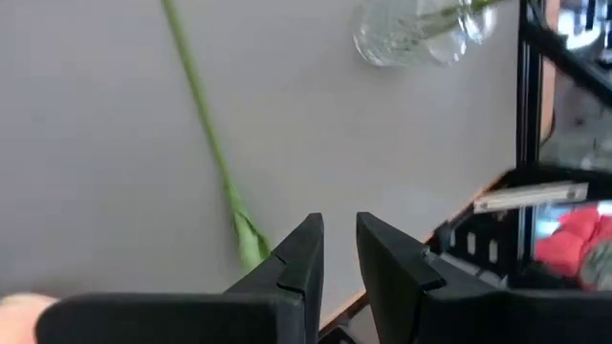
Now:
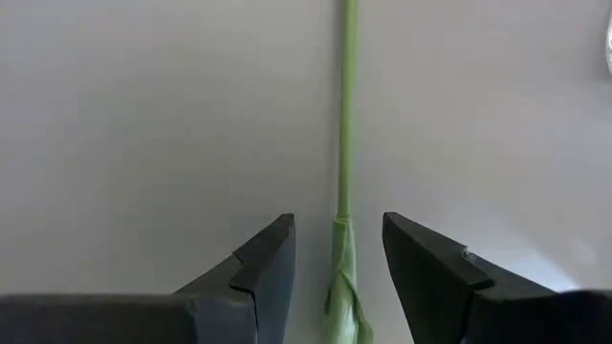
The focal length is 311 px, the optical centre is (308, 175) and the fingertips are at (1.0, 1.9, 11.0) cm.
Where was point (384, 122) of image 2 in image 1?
[236, 124]
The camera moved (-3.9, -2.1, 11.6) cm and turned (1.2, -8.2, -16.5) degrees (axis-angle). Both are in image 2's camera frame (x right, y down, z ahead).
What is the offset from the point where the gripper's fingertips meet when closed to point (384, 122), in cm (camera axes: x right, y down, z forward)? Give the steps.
In image 1: (236, 124)
Lens distortion: small
With the camera's turn undone = (236, 124) rotated by (-1.2, 8.2, 16.5) degrees = (297, 120)
Parallax in x = 297 − 384 = -87 px
Pixels from centre = 297 − 308 = -11 px
Depth = (focal length × move right − pixels from centre × move ahead) / parallax = (311 × (-3.9) − (-11) × 11.6) / (-87) = (-1212.9 − (-127.6)) / (-87) = -1085.3 / (-87) = 12.5 cm
Right of the camera = (x − centre x) × depth / focal length = (384 − 308) × 12.5 / 311 = 3.1 cm
Down from the camera = (y − centre y) × depth / focal length = (122 − 175) × 12.5 / 311 = -2.1 cm
Offset = (right, down, depth) − fingertips = (3.1, -2.1, 12.5) − (1.0, 1.9, 11.0) = (2.1, -4.0, 1.5) cm
Between the fingers? no
